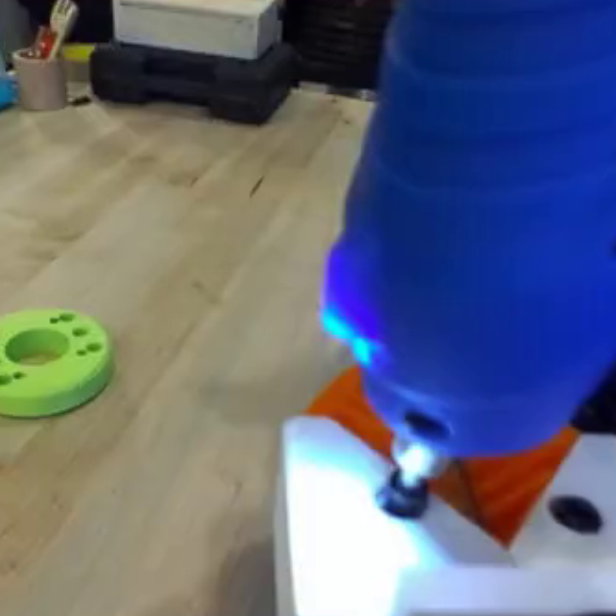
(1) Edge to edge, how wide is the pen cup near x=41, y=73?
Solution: Something like 5.3 cm.
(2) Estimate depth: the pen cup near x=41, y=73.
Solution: Estimated at 79.2 cm.
